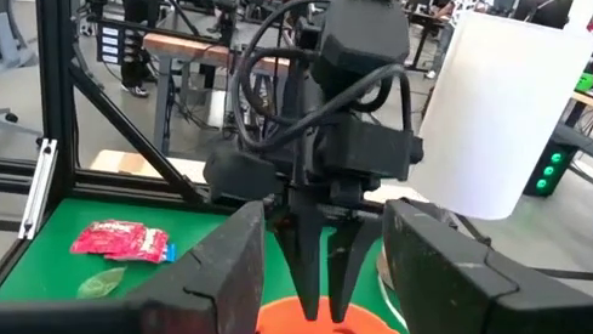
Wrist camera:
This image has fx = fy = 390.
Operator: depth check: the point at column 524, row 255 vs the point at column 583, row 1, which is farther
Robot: The point at column 583, row 1 is more distant.
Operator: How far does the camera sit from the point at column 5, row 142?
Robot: Its depth is about 2.17 m.
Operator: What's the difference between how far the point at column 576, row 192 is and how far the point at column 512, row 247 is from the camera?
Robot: By about 0.94 m.
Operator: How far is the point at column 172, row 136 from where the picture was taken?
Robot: The depth is 2.38 m.
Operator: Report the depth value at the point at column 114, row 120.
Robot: It's 0.60 m away.
